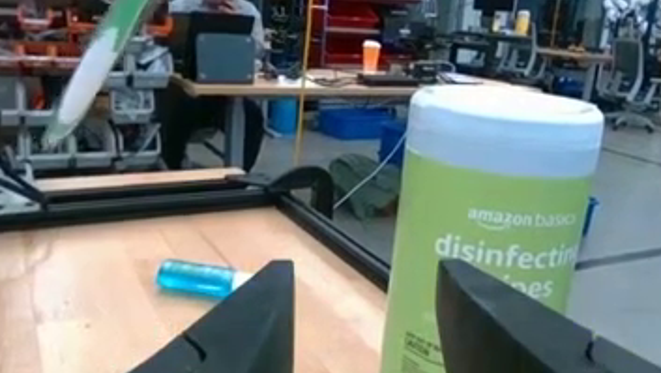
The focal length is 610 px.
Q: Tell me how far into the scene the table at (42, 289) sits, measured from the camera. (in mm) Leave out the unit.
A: 521
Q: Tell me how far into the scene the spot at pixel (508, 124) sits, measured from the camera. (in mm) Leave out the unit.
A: 303
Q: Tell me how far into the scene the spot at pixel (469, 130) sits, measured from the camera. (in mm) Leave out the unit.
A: 310
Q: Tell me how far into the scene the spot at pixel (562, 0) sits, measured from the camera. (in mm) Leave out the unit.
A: 5677
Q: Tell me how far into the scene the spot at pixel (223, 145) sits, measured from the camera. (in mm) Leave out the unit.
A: 2844
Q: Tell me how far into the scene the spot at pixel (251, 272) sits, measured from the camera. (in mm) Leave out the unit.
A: 592
